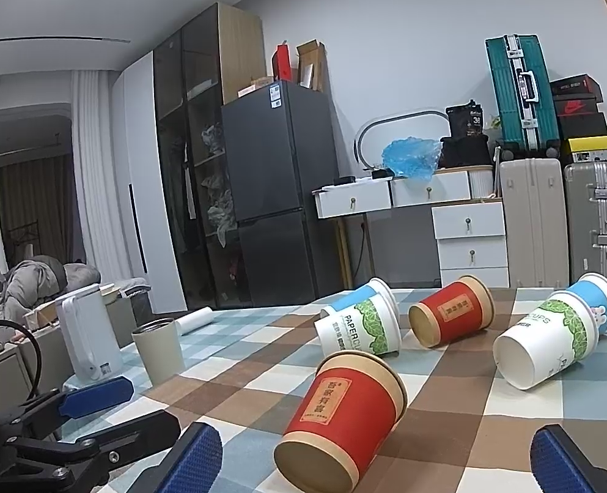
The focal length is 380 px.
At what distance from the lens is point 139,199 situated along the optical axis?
3.214 m

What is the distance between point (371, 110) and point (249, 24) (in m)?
1.350

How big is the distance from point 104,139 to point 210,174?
1480 millimetres

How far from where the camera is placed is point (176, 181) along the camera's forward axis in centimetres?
292.5

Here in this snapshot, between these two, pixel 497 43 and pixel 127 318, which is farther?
pixel 497 43

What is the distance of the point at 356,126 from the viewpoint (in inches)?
96.16

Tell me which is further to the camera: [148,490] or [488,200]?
[488,200]

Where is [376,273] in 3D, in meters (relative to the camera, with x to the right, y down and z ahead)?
(0.478, 0.173, 2.440)

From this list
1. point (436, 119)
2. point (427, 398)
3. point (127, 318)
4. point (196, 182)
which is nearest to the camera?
point (427, 398)

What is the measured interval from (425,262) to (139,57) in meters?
3.253

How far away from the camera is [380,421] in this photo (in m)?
0.213

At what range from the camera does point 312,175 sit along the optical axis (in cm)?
227.5

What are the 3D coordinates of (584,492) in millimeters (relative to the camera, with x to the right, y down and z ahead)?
(61, 52, 52)

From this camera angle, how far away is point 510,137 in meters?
1.557

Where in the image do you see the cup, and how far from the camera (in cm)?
[343, 422], 19.8 cm

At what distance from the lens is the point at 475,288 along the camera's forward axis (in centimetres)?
39.5

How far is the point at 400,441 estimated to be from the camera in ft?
0.779

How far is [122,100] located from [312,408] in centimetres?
389.3
